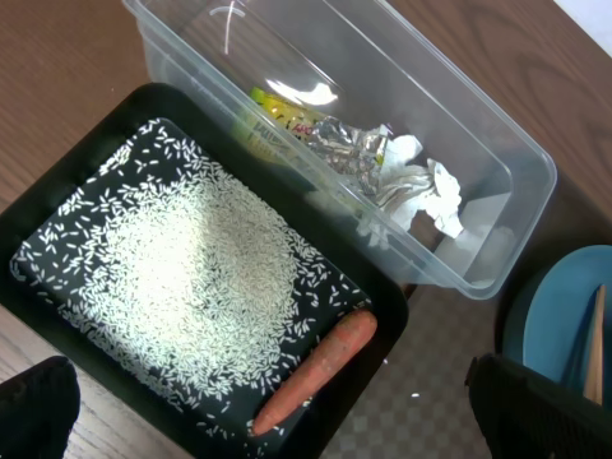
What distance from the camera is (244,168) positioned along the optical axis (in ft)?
1.089

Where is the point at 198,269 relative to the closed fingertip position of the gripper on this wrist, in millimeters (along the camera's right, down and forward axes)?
(-76, -2, 224)

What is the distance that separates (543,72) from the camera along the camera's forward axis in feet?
1.575

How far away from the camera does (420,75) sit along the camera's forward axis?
1.078ft

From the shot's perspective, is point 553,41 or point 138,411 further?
point 553,41

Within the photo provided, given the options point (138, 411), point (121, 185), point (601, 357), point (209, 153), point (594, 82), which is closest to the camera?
point (138, 411)

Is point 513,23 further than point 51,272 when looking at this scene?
Yes

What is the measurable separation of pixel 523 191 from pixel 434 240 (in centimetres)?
8.4

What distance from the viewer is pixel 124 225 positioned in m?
0.305

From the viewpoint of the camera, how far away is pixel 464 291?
11.45 inches

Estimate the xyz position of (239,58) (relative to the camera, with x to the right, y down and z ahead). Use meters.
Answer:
(-0.059, -0.151, 0.360)

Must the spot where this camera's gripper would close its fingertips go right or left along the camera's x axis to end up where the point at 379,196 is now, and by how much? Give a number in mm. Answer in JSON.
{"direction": "right", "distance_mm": 68}

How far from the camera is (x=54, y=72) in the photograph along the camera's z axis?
1.004 feet

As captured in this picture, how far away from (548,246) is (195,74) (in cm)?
38.2

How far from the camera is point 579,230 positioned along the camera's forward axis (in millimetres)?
458

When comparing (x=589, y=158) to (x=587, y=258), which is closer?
(x=587, y=258)

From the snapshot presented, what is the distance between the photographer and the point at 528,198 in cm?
33.1

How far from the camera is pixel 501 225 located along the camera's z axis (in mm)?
335

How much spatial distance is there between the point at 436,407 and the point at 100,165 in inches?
13.58

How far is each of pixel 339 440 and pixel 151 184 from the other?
0.254 m

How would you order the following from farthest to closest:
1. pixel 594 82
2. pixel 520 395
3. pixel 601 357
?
pixel 594 82 > pixel 601 357 > pixel 520 395

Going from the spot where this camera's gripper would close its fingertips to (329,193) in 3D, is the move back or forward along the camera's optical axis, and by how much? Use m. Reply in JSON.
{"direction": "forward", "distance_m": 0.197}

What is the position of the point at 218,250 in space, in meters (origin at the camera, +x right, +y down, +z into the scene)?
(-0.070, 0.017, 0.326)

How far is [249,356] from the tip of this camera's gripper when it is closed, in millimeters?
239

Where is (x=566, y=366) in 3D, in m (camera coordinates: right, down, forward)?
(0.250, 0.132, 0.418)

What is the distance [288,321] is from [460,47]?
1.105 ft

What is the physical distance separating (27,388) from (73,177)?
0.256 meters
